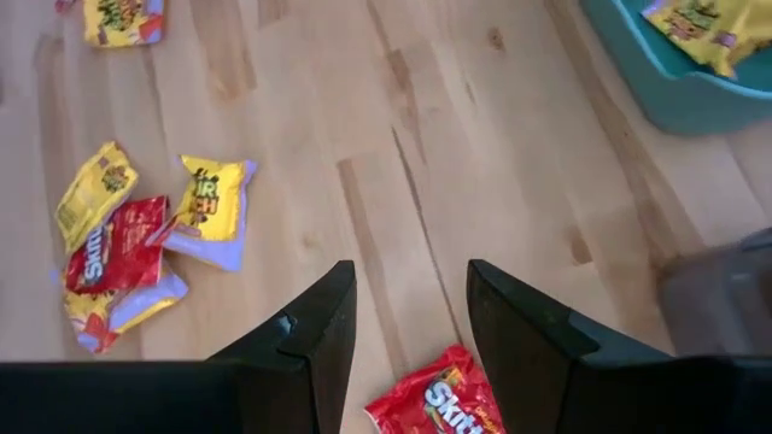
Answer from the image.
To centre the teal bin located at <695, 103> by trimming the frame, which side should I trim, right or left?

left

Is the left half of the image free of the shiny red candy packet located at <113, 264>?

no

